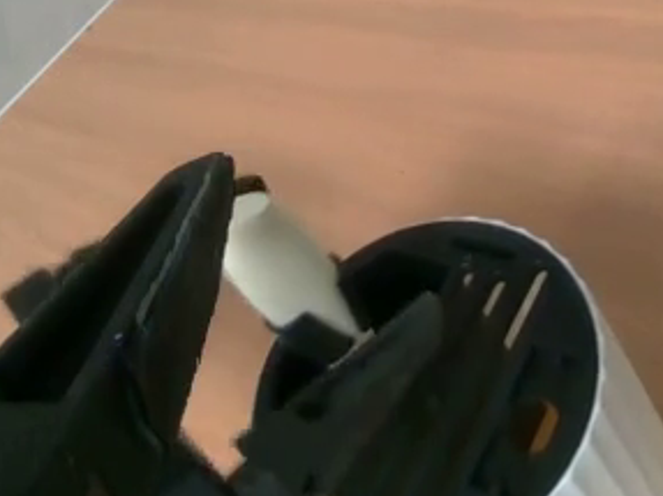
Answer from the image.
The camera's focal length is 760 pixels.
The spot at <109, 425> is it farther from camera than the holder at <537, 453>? No.
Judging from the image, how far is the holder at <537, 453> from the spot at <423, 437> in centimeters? 4.5 cm.
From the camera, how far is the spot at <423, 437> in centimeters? 29.3 cm.
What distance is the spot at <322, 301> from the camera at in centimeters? 32.4 cm.
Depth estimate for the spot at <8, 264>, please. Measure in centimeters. 90.8 cm.
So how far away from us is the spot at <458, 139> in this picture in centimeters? 66.9 cm.
